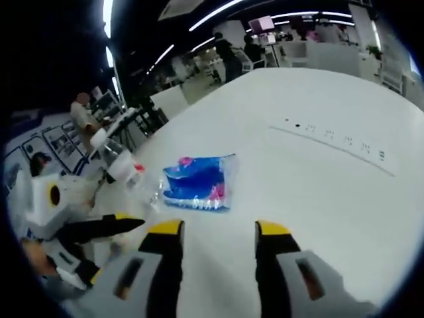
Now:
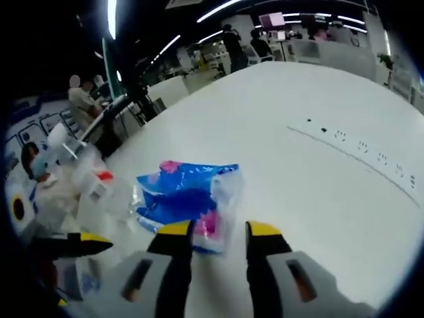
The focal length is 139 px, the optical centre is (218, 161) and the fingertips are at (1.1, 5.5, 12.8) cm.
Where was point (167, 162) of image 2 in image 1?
[184, 158]
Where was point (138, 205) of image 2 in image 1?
[164, 189]
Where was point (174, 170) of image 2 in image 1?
[190, 163]
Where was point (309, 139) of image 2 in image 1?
[295, 135]
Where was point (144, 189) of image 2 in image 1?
[169, 176]
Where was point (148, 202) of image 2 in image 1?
[172, 186]
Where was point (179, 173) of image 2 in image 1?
[194, 164]
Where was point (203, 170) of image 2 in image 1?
[211, 160]
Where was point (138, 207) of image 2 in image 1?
[164, 191]
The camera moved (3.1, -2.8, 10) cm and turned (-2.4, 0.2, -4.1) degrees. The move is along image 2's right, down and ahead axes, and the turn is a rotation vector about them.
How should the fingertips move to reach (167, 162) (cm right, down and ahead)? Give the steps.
Same point in image 1: (184, 158)
Lens distortion: too large to triangulate
Depth ≈ 21.3 cm
Right of the camera ≈ -8.1 cm
Down from the camera ≈ 0.2 cm
Offset = (right, down, depth) − fingertips = (-8.1, 0.2, 21.3) − (1.1, 5.5, 12.8) = (-9.2, -5.3, 8.5) cm
Between the fingers? no
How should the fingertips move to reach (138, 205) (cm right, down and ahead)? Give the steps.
Same point in image 1: (164, 189)
Lens distortion: too large to triangulate
Depth ≈ 16.6 cm
Right of the camera ≈ -11.3 cm
Down from the camera ≈ 6.3 cm
Offset = (right, down, depth) − fingertips = (-11.3, 6.3, 16.6) − (1.1, 5.5, 12.8) = (-12.4, 0.8, 3.8) cm
Between the fingers? no
